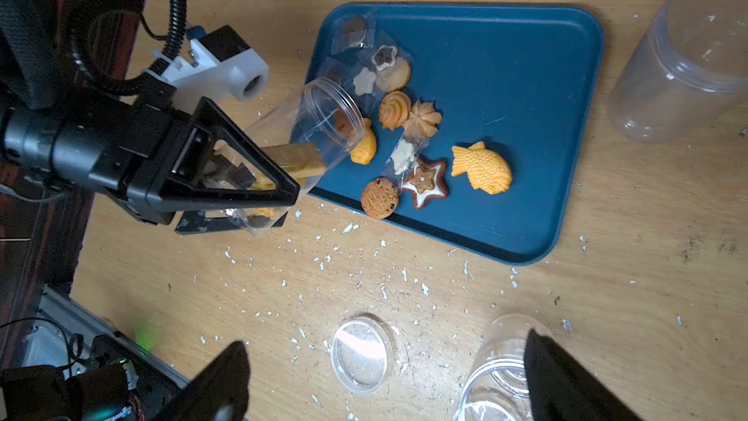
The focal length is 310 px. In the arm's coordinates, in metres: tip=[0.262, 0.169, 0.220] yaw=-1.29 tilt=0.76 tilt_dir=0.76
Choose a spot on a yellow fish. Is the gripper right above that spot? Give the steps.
Yellow fish: at (488, 170)
Going straight down, the gripper lands at: (478, 283)
Offset right in the image: about 0.016 m
Offset up in the image: about 0.094 m
Image right, in the arm's axes = (cos(yaw), sin(yaw)) = (cos(-1.29), sin(-1.29)) = (0.277, -0.961)
Image up, in the arm's axes = (-sin(yaw), cos(yaw)) = (0.961, 0.277)
Move = offset right * image right + offset up * image up = 0.016 * (0.277, -0.961) + 0.094 * (0.961, 0.277) = (0.095, 0.011) m
Target = tip + move = (0.262, 0.169) + (0.095, 0.011) = (0.357, 0.180) m
Length of the move = sqrt(0.095^2 + 0.011^2) = 0.096 m
Lined up (within 0.02 m)? 0.096 >= 0.02, so no
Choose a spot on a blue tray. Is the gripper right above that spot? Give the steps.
Blue tray: at (506, 63)
Going straight down, the gripper lands at: (478, 283)
Offset right in the image: about 0.037 m
Offset up in the image: about 0.194 m
Image right, in the arm's axes = (cos(yaw), sin(yaw)) = (cos(-1.29), sin(-1.29)) = (0.277, -0.961)
Image up, in the arm's axes = (-sin(yaw), cos(yaw)) = (0.961, 0.277)
Move = offset right * image right + offset up * image up = 0.037 * (0.277, -0.961) + 0.194 * (0.961, 0.277) = (0.197, 0.018) m
Target = tip + move = (0.262, 0.169) + (0.197, 0.018) = (0.459, 0.187) m
Length of the move = sqrt(0.197^2 + 0.018^2) = 0.198 m
Lined up (within 0.02 m)? 0.198 >= 0.02, so no
